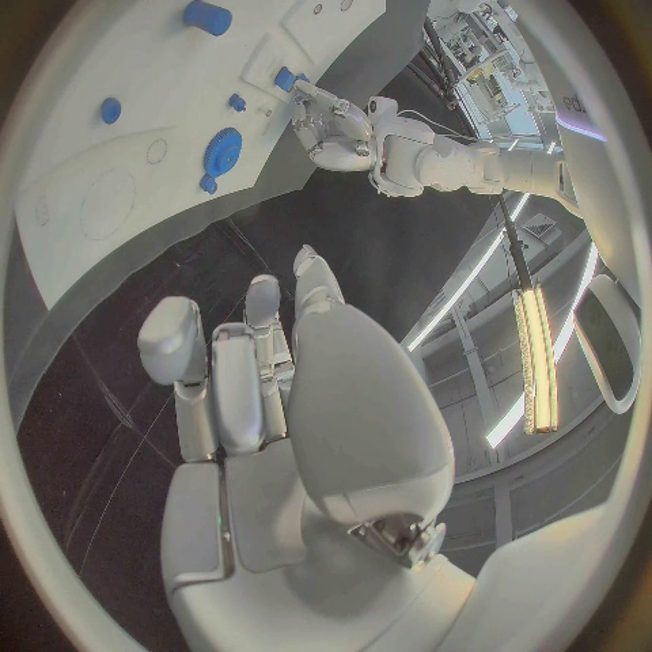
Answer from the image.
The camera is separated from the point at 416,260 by 1149 mm.
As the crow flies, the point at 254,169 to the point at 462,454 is 3077 mm.
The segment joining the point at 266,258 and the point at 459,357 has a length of 2875 mm.
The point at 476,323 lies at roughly 2310 mm from the camera.
